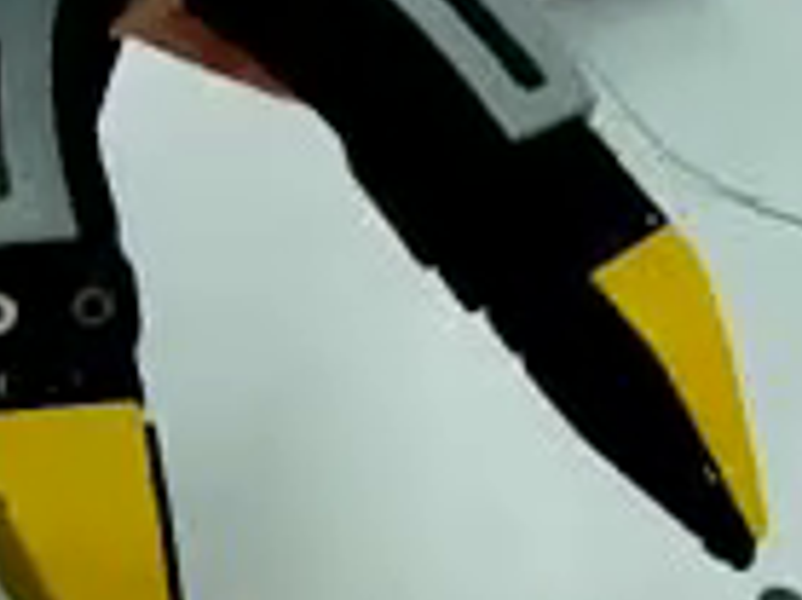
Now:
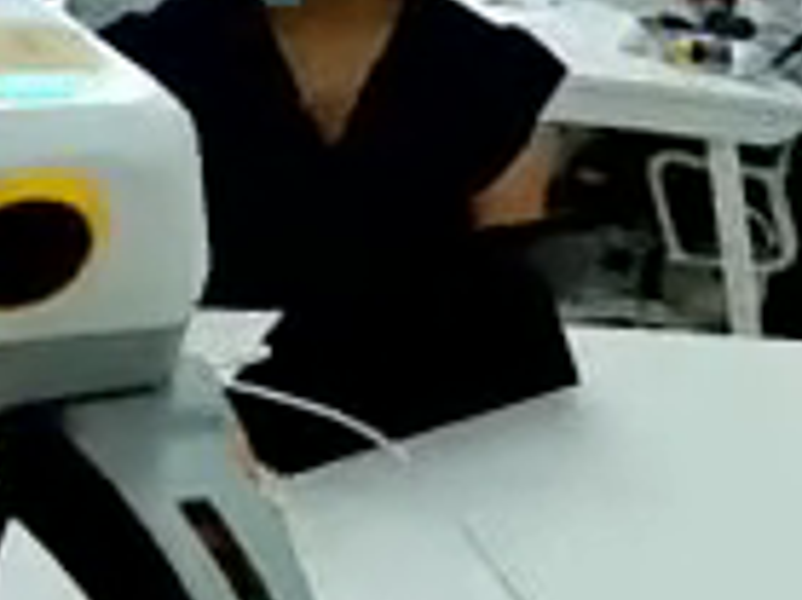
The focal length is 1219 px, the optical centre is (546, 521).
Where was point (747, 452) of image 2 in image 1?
out of view
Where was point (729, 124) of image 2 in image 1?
out of view
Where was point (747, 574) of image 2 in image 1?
out of view
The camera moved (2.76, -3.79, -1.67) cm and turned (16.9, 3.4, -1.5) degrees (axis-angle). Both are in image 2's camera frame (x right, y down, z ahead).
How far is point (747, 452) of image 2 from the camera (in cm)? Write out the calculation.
Same point in image 1: out of view, so can't triangulate
Depth by eye ≈ 69.8 cm
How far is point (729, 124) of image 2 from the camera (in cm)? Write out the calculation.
Same point in image 1: out of view, so can't triangulate
Depth by eye ≈ 217.4 cm
